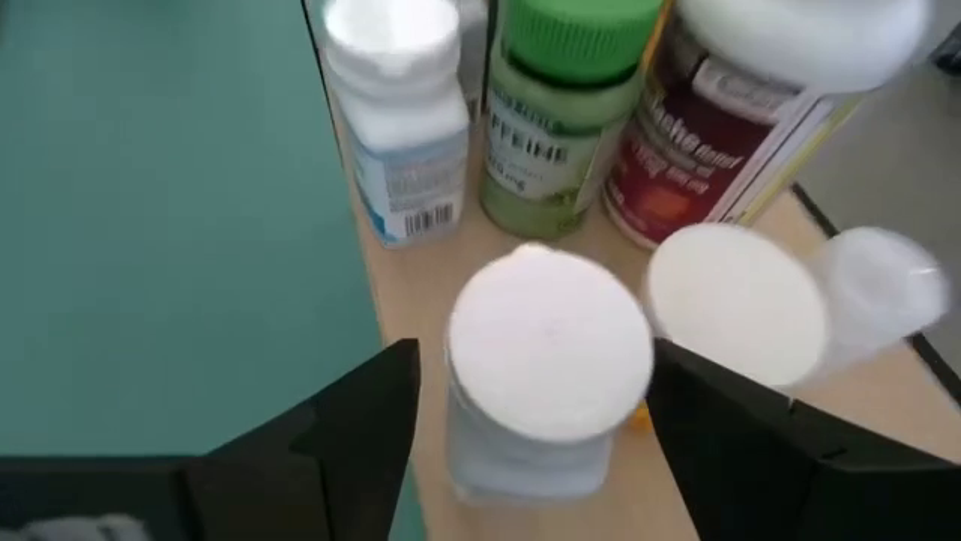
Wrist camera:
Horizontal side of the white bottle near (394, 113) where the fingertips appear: right
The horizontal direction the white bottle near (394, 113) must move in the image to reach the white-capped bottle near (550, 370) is right.
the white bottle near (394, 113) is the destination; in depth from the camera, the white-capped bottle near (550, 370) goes farther
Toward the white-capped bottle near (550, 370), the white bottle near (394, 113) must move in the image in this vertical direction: down.
